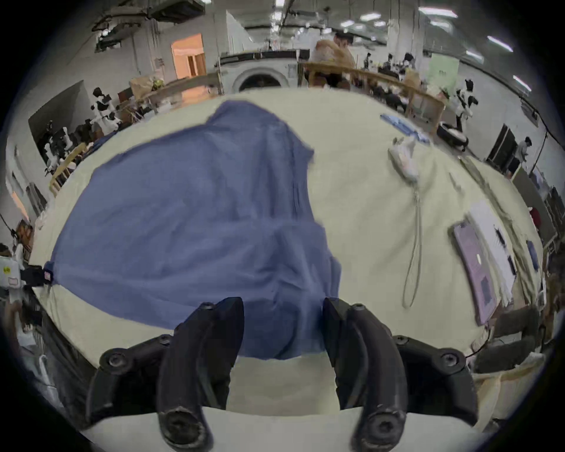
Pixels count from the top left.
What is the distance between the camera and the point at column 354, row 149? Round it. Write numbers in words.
twenty-eight centimetres
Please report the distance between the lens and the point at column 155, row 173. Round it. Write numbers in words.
twenty-five centimetres
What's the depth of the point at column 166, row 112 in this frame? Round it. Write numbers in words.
sixty-five centimetres
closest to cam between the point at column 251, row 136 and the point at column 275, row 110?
the point at column 251, row 136
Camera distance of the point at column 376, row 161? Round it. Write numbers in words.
twenty-six centimetres
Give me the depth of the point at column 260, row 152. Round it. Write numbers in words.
twenty-six centimetres
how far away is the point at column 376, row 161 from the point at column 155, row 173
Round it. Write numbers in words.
forty-one centimetres
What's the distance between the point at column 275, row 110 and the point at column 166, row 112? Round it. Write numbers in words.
seventy-three centimetres
